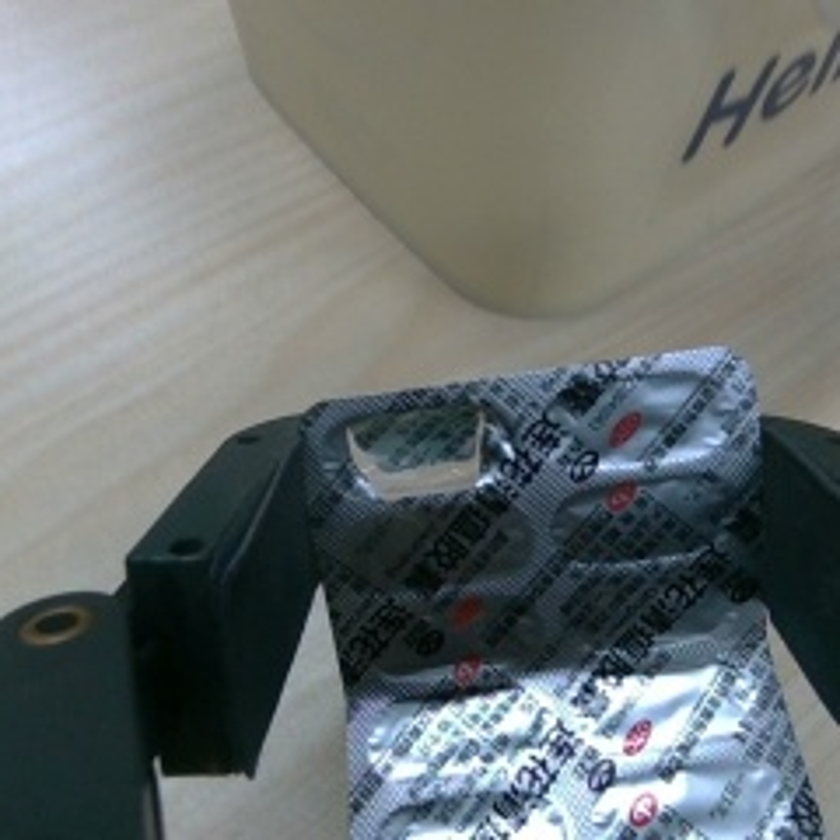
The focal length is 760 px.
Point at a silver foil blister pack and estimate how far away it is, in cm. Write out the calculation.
Pixel: (533, 498)
Endpoints: (337, 648), (753, 593)
Size in the image = √((753 - 337)² + (648 - 593)²) = 420 px
True size ≈ 5.3 cm
Depth = focal length · true size / size in the image = 760 · 5.3 / 420 = 9.6 cm
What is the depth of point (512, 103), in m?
0.13
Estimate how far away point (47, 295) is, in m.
0.18
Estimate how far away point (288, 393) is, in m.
0.17
